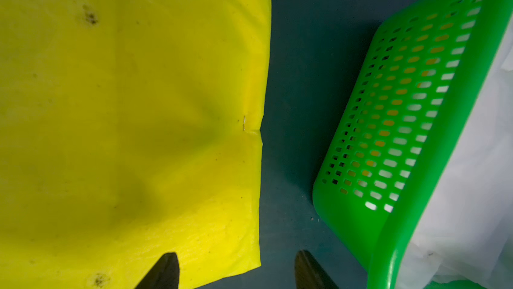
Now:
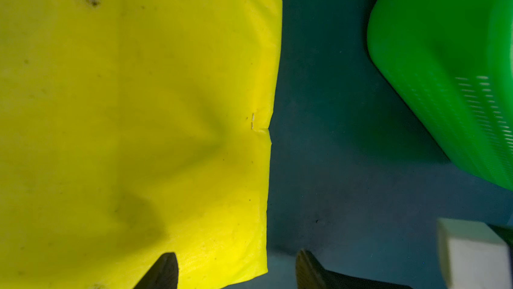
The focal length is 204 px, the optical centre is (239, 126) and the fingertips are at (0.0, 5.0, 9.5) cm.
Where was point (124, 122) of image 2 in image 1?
[123, 125]
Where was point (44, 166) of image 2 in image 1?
[51, 165]
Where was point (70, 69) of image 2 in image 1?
[73, 78]
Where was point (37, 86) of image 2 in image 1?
[44, 97]
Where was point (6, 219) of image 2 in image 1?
[19, 212]
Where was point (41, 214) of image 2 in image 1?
[49, 208]
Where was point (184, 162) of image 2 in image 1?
[177, 162]
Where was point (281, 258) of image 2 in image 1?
[274, 253]
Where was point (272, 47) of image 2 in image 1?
[261, 54]
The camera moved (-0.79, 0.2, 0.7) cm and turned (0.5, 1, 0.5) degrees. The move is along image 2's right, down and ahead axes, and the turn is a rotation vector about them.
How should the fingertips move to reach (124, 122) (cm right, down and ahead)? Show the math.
Same point in image 1: (123, 125)
Lens distortion: small
With the camera's turn undone = (123, 125) rotated by (-0.5, -1, -0.5) degrees = (118, 128)
Shift in x = 118 − 124 = -6 px, too small to triangulate
Depth ≈ 9.4 cm
Right of the camera = (x − centre x) × depth / focal length = (124 − 239) × 9.4 / 204 = -5.3 cm
Down from the camera = (y − centre y) × depth / focal length = (122 − 126) × 9.4 / 204 = -0.2 cm
Offset = (right, down, depth) − fingertips = (-5.3, -0.2, 9.4) − (0.0, 5.0, 9.5) = (-5.3, -5.2, -0.1) cm
Between the fingers? no
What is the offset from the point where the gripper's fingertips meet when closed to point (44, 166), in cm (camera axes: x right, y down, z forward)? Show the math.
Same point in image 1: (51, 165)
Lens distortion: small
With the camera's turn undone = (51, 165) rotated by (-0.5, -1, -0.5) degrees = (44, 169)
Shift in y = 169 − 166 = 3 px, too small to triangulate
Depth ≈ 8.4 cm
Right of the camera ≈ -8.1 cm
Down from the camera ≈ 1.5 cm
Offset = (right, down, depth) − fingertips = (-8.1, 1.5, 8.4) − (0.0, 5.0, 9.5) = (-8.1, -3.5, -1.1) cm
Between the fingers? no
